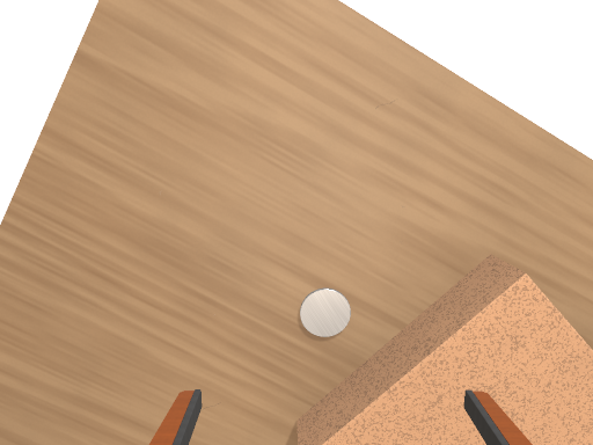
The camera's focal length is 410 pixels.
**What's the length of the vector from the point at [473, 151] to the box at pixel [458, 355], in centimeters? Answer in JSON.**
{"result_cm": 8.4}

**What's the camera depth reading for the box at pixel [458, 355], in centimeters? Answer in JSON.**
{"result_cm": 15.9}

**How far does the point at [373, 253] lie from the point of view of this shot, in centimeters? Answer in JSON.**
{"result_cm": 18.0}

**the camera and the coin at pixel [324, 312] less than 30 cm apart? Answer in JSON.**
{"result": true}

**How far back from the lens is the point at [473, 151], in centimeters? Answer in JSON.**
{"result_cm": 17.3}

